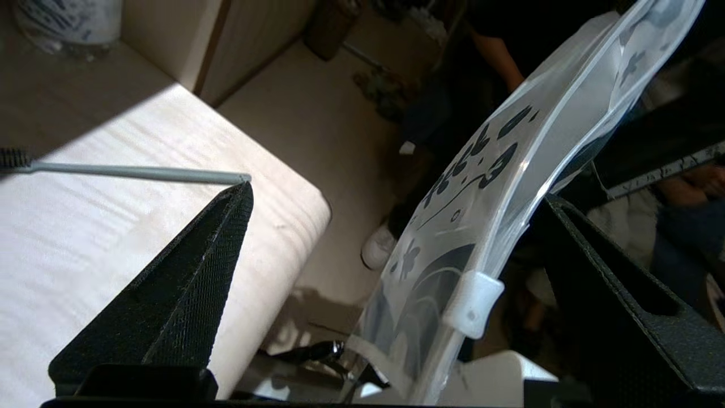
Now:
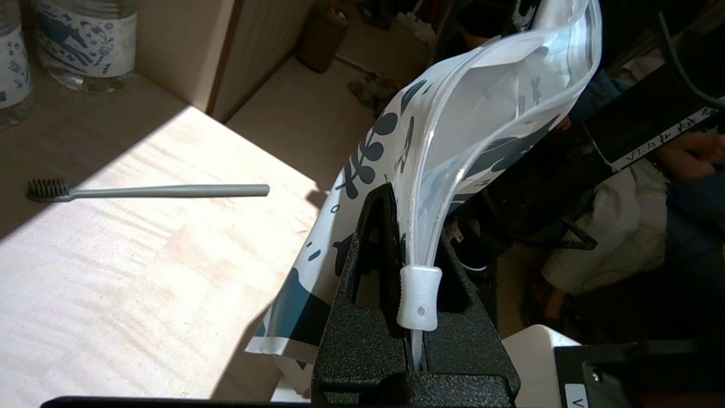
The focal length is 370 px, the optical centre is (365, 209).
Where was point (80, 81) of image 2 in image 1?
[58, 46]
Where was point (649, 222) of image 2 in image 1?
[638, 244]
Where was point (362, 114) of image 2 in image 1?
[364, 107]
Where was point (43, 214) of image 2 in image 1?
[1, 185]
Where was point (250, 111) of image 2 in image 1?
[247, 94]
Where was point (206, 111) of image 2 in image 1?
[193, 90]
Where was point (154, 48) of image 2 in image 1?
[142, 18]
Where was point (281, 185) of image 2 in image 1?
[264, 176]
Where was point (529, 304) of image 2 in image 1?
[511, 316]
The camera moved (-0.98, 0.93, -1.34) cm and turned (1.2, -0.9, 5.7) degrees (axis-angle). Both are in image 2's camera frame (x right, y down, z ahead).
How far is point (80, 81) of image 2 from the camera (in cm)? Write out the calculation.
In image 1: (58, 46)
Lens distortion: small
With the camera's turn undone = (58, 46) rotated by (-1.2, 0.9, -5.7) degrees = (56, 87)
Shift in x = 56 - 80 = -24 px
Pixels from centre = 56 - 365 = -309 px
Depth = (focal length × move right - pixels from centre × move ahead) / shift = (370 × (-0.98) - (-309) × (-1.34)) / (-24) = (-362.6 - 414.06) / (-24) = -776.66 / (-24) = 32.4 cm
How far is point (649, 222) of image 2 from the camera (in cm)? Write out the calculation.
In image 1: (638, 244)
Lens distortion: small
With the camera's turn undone = (638, 244) rotated by (-1.2, 0.9, -5.7) degrees = (650, 224)
Shift in y = 224 - 222 = 2 px, too small to triangulate
Depth ≈ 129.6 cm
